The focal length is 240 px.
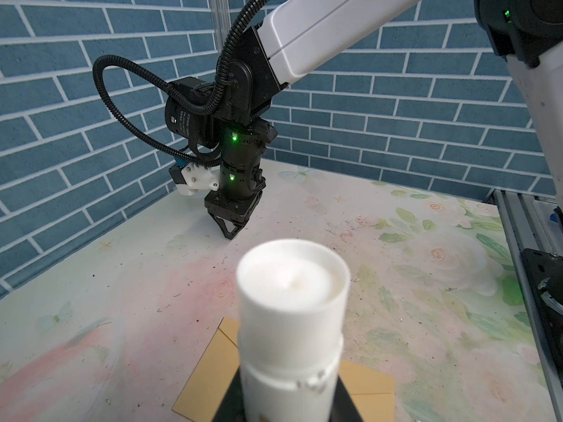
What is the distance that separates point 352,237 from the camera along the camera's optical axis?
0.452 metres

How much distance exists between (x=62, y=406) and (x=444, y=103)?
0.783 metres

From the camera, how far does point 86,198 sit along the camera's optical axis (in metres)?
0.479

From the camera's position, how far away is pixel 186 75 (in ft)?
2.040

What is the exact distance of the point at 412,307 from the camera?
1.077 ft

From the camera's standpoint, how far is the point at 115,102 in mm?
492

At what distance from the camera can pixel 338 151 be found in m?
0.697

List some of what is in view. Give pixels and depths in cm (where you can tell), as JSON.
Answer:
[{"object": "envelope", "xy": [203, 380], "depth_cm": 26.4}, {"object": "tube", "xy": [291, 310]}]

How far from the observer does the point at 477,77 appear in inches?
19.10

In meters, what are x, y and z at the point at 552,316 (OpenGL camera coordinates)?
(0.362, -0.130, -0.301)

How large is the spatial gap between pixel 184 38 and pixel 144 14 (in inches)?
3.87

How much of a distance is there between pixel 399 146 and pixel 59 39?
2.282 ft

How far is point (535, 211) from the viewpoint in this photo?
1.619 feet

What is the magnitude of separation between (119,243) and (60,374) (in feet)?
0.752

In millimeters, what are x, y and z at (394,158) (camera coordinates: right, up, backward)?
(298, 125, -634)

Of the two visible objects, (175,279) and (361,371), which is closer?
(361,371)

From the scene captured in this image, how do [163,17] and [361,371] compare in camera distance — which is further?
[163,17]

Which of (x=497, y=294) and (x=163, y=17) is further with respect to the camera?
(x=163, y=17)
